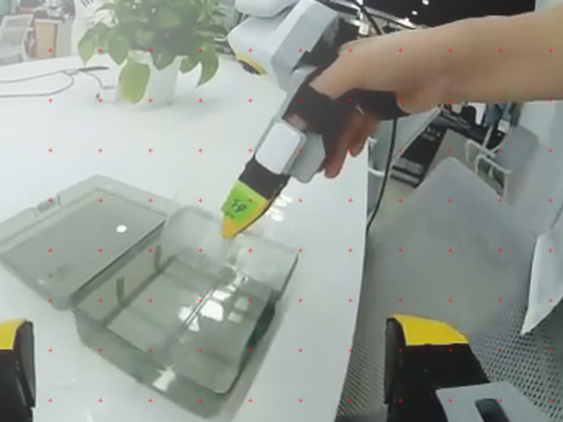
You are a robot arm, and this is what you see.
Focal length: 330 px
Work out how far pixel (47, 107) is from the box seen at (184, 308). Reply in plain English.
Roughly 55.6 cm.
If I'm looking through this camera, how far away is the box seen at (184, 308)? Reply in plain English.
It's about 25.3 cm away.
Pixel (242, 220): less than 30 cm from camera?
yes
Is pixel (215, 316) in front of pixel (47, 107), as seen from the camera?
yes
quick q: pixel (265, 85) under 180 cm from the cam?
yes
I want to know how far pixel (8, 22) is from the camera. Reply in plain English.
Roughly 154.1 cm.
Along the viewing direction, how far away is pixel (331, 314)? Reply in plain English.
Maybe 30.2 cm.
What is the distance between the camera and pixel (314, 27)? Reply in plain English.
The camera is 19.7 cm from pixel (314, 27).
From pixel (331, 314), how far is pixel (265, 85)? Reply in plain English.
They're about 117.0 cm apart.
